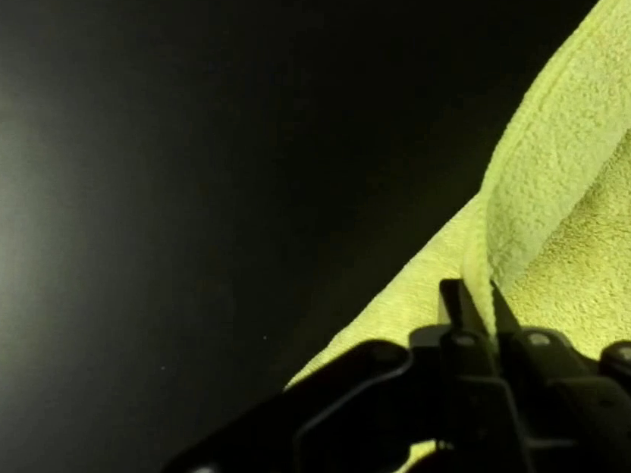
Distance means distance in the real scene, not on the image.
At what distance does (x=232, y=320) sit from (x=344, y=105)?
115 millimetres

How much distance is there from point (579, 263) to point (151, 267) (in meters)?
0.19

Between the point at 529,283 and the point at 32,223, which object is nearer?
the point at 529,283

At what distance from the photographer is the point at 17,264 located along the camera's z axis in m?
0.27

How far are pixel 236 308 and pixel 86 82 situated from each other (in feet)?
0.40

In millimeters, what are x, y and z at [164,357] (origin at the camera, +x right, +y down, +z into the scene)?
(-72, 58, 277)

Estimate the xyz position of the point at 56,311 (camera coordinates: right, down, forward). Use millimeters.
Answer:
(-119, 35, 271)

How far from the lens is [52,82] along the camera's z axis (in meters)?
0.26

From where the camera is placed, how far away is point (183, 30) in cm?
25.2

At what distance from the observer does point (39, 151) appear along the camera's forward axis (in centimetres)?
26.0

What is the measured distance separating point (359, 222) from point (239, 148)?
65 millimetres

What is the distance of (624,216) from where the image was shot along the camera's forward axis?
0.23 meters

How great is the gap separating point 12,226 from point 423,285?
7.31 inches

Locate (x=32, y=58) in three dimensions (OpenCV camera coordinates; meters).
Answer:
(-0.121, -0.077, 0.253)

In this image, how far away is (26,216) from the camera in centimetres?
26.4

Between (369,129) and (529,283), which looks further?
(369,129)

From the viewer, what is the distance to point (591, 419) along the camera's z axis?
8.9cm

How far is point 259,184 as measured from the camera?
263 millimetres

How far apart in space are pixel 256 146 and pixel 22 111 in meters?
0.10

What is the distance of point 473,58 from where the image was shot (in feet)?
0.83
